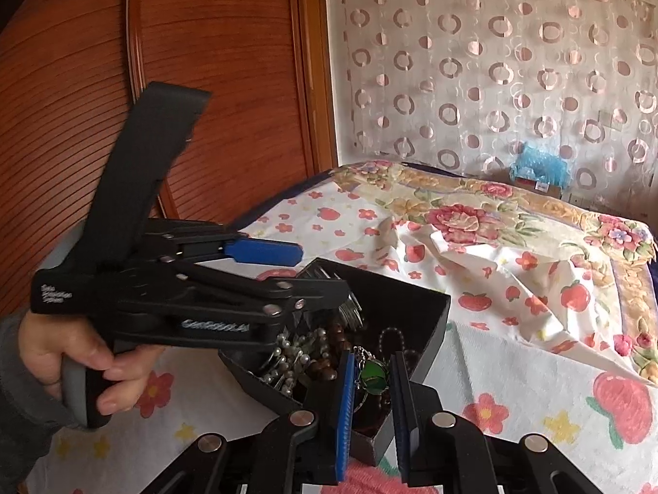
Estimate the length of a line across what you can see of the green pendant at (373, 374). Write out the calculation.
Real span ≈ 1.4 cm
Endpoints: (373, 360), (373, 394)
Span in the image = 394 - 360 = 34 px
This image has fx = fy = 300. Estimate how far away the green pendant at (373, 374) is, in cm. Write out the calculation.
Depth = focal length * real span / span in the image = 300 * 1.4 / 34 = 12.4 cm
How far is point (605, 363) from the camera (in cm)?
28.5
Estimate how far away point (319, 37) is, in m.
1.524
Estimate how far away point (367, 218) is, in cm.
99.3
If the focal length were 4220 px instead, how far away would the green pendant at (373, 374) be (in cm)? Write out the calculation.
Depth = focal length * real span / span in the image = 4220 * 1.4 / 34 = 173.8 cm
